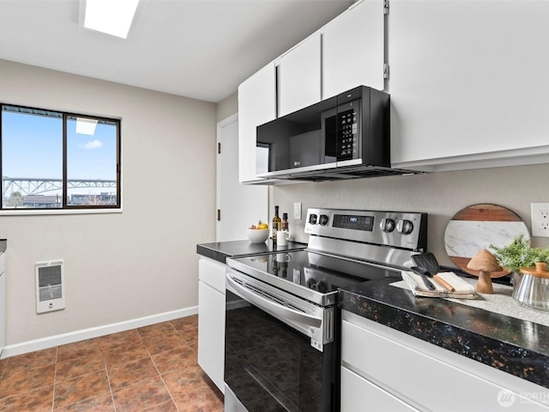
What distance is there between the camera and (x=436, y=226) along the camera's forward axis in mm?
1442

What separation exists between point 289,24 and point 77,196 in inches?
92.8

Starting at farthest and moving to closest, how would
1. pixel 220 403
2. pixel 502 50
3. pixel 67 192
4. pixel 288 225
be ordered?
pixel 67 192
pixel 288 225
pixel 220 403
pixel 502 50

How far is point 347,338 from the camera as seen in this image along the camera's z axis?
1.10 metres

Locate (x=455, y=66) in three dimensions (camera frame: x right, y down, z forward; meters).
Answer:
(0.62, -0.48, 1.06)

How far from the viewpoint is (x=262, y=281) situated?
1442 mm

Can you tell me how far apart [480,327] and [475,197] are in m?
0.70

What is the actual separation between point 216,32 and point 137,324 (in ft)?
8.83

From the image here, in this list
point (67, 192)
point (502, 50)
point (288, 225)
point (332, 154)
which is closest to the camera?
point (502, 50)

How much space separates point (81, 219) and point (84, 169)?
475 millimetres

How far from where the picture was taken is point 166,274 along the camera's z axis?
3265 mm

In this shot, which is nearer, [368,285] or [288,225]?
[368,285]

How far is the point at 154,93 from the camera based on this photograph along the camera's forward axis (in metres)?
3.15

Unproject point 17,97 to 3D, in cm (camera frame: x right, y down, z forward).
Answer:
(-206, -87, 252)

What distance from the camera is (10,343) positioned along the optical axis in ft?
8.28

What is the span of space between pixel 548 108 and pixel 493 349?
2.21ft

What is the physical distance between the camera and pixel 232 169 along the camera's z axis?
3.29m

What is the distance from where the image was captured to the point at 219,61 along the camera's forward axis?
2.47m

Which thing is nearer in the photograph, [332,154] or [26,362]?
[332,154]

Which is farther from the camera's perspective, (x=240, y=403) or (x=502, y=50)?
(x=240, y=403)

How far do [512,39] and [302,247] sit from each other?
1.51m

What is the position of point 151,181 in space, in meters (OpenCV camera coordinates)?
(-1.23, -0.24, 3.16)

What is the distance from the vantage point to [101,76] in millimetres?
2797
